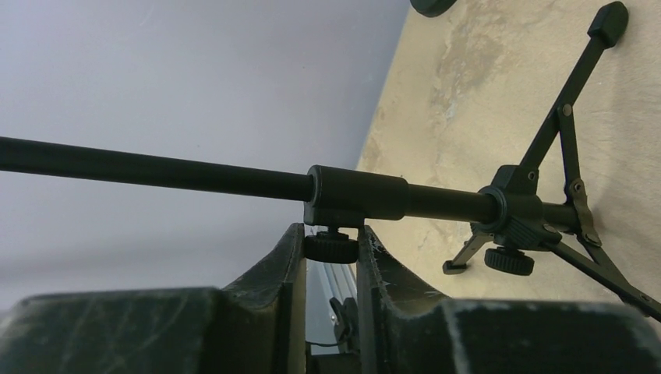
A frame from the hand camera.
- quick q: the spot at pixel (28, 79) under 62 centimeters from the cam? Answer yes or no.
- yes
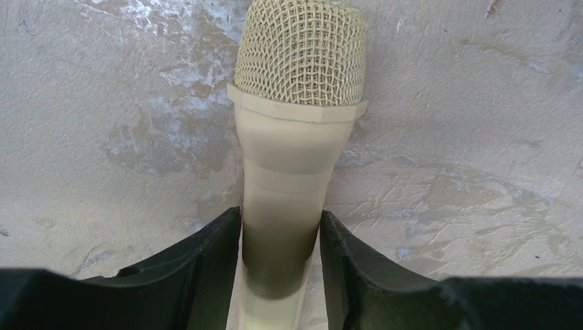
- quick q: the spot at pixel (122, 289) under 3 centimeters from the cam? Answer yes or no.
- no
